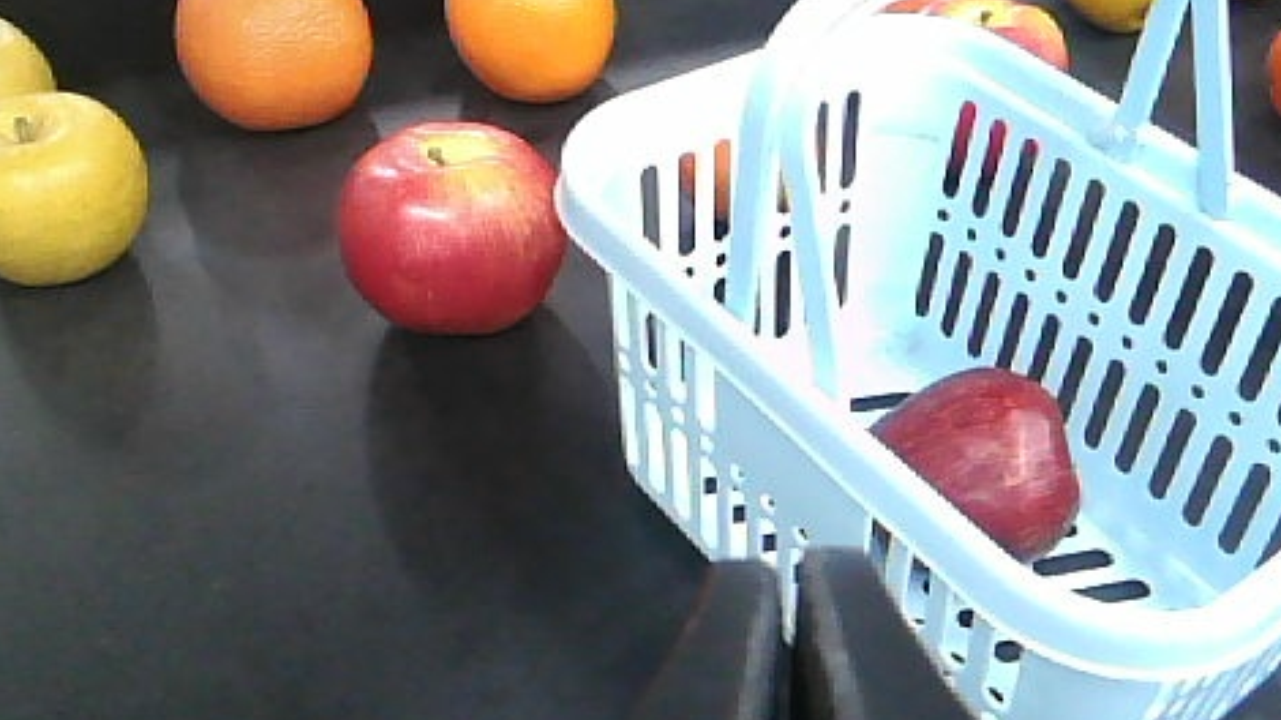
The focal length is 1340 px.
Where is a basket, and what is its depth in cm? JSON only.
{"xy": [944, 208], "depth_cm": 55.8}
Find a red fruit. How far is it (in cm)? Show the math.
Location: (979, 432)
Opposite edges: (928, 384), (1076, 513)
Size in the image = √((1076 − 928)² + (513 − 384)²) = 196 px
Actual size ≈ 6.9 cm
Depth = focal length × actual size ÷ size in the image = 1340 × 6.9 ÷ 196 = 47.2 cm
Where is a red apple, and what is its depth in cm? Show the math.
Location: (448, 227)
Opposite edges: (452, 124), (452, 334)
Size in the image = 334 − 124 = 210 px
Actual size ≈ 9.0 cm
Depth = focal length × actual size ÷ size in the image = 1340 × 9.0 ÷ 210 = 57.4 cm
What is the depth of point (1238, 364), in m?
0.471
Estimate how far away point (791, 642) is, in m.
0.101
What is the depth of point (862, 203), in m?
0.564
